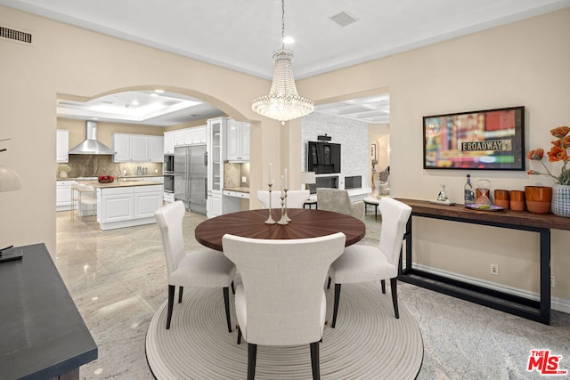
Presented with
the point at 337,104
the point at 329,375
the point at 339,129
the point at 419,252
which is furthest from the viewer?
the point at 339,129

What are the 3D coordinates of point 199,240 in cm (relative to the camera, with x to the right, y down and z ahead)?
(-62, 37, 210)

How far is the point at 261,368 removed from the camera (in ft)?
6.05

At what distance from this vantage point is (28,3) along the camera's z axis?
2660 mm

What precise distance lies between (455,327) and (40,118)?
4.22m

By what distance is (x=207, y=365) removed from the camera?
1.87 metres

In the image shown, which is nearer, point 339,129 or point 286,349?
point 286,349

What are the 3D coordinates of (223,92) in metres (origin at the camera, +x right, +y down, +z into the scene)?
(-0.91, -1.44, 4.27)

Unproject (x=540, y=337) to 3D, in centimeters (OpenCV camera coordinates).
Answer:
(194, 112, 220)

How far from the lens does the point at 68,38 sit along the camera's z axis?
2975 millimetres

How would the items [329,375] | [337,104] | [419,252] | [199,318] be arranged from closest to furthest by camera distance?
1. [329,375]
2. [199,318]
3. [419,252]
4. [337,104]

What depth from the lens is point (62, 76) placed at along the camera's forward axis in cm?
295

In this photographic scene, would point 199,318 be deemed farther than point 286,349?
Yes

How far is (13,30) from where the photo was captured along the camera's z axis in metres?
2.69

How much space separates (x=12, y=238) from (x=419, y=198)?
4.31 metres

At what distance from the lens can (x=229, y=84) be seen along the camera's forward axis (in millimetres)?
4340

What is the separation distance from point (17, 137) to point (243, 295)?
107 inches

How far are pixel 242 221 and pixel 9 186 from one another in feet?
5.22

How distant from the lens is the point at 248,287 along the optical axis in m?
1.46

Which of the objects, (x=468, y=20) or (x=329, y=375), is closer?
(x=329, y=375)

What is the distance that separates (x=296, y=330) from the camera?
4.96ft

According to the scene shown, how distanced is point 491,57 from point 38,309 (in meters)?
3.97

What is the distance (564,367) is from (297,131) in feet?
13.6
